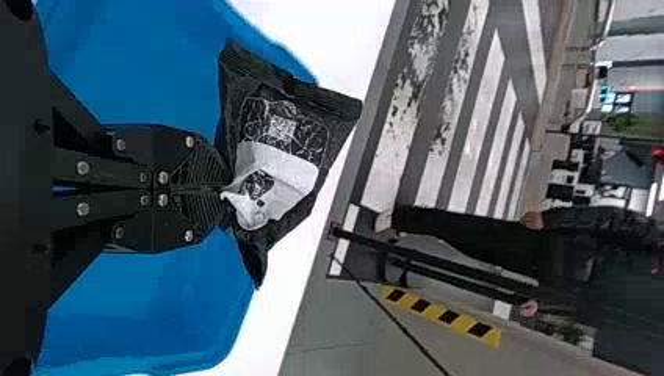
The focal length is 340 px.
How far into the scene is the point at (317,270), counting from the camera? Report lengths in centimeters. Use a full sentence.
The point at (317,270) sits 182.5 cm from the camera.
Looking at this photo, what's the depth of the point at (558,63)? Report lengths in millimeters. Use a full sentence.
From where the picture was taken, the point at (558,63) is about 5970 mm away.
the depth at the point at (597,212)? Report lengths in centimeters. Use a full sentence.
From the viewpoint of this photo, the point at (597,212) is 175.4 cm away.
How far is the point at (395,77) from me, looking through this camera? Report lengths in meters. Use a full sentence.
In camera coordinates, the point at (395,77) has a depth of 2.104 m.
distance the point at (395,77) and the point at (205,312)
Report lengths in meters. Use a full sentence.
The Euclidean distance from the point at (395,77) to the point at (205,312) measures 1.986 m.
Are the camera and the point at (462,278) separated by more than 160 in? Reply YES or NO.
NO.
